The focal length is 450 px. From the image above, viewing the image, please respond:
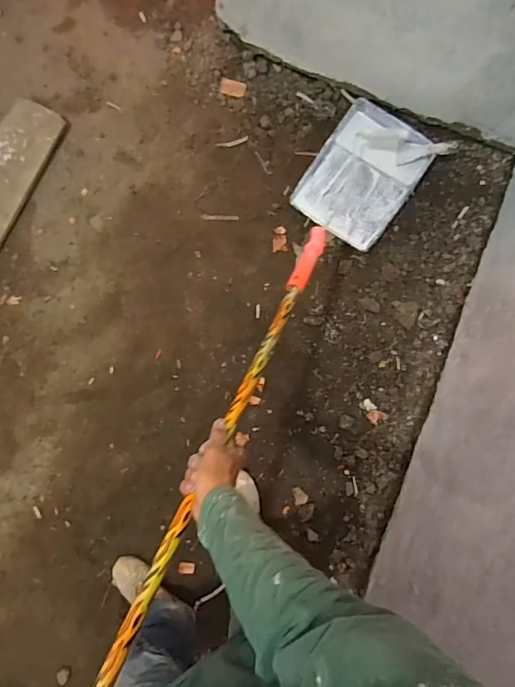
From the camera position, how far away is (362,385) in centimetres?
128.9

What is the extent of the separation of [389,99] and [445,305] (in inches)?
23.61

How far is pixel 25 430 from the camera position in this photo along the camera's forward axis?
4.061 ft

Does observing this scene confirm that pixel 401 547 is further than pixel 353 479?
No

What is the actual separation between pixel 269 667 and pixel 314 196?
1.139 metres

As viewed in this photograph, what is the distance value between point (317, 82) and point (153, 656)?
1.436 metres

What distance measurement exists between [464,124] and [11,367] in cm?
141.4

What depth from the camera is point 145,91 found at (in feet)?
4.346

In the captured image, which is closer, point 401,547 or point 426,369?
point 401,547

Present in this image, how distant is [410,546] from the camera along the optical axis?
1008mm

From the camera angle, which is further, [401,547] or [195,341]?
[195,341]

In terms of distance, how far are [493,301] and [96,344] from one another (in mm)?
1039

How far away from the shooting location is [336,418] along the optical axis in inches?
50.00

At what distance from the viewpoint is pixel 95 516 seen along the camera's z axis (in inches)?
48.45

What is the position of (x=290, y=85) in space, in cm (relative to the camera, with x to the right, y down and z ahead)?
(9.6, -74.1, 129.7)

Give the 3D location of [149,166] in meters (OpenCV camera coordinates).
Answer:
(-0.315, -0.518, 1.320)

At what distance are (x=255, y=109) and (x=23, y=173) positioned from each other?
26.88 inches

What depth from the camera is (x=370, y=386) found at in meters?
1.294

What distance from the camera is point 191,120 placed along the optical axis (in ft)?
4.332

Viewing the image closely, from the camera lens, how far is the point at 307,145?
1306 mm

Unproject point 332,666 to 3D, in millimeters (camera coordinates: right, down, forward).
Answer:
(52, 224, 313)
